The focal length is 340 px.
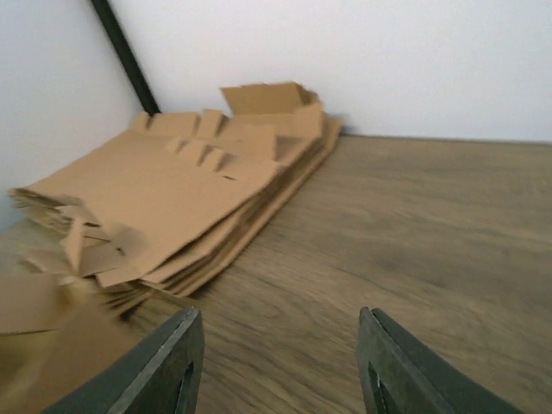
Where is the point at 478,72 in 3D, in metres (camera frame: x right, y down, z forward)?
(0.244, -0.161, 0.398)

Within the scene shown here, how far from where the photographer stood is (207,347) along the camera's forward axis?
29.2 centimetres

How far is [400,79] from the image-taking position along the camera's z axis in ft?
1.501

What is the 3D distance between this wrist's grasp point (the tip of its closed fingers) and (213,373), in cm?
20.8

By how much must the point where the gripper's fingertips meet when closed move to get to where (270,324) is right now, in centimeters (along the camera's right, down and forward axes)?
(-0.5, 6.8, 19.9)

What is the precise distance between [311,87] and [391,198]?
0.255m

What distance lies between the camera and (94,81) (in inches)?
29.02

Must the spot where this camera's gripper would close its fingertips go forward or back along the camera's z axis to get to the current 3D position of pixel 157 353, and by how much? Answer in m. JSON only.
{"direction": "back", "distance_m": 0.029}

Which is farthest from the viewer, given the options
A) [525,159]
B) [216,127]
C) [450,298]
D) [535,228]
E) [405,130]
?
[216,127]

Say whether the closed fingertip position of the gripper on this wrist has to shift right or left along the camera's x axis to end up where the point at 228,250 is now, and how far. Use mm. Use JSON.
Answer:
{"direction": "left", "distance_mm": 52}

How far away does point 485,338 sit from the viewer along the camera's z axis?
9.31 inches

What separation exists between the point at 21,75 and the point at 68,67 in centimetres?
8.8

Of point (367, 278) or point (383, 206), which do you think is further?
point (383, 206)

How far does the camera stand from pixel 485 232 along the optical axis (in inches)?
12.26

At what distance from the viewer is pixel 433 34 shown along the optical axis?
1.315 feet

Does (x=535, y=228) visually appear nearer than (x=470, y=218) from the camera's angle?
Yes

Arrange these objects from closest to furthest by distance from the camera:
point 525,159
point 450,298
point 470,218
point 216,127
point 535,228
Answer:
point 450,298, point 535,228, point 470,218, point 525,159, point 216,127

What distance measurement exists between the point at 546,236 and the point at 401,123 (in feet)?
0.856

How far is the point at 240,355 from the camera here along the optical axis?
0.908ft

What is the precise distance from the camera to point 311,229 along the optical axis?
0.380 metres

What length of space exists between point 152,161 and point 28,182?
274 mm

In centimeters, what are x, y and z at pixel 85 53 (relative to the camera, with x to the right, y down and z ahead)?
(-40.3, -32.9, 71.1)

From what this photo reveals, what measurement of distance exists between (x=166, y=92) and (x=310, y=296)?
651mm

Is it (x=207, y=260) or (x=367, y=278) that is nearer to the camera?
(x=367, y=278)

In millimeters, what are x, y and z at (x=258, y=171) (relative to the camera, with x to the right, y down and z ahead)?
(-22, -48, 454)

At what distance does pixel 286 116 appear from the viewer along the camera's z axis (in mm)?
573

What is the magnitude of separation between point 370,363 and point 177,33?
706mm
